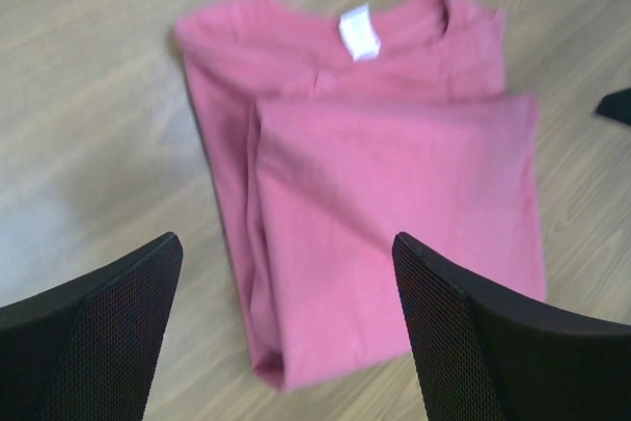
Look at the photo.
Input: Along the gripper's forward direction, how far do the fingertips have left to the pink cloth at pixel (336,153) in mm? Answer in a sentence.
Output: Projected onto the approach axis, the distance from the fingertips to the pink cloth comes to 94 mm.
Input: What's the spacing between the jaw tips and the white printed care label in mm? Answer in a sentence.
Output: Measured from the fingertips, the white printed care label is 203 mm away.
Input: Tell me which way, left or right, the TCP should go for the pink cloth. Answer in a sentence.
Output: To reach the pink cloth, the hand has to go right.
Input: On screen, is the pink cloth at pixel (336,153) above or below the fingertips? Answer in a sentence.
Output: In the picture, the pink cloth at pixel (336,153) is above the fingertips.
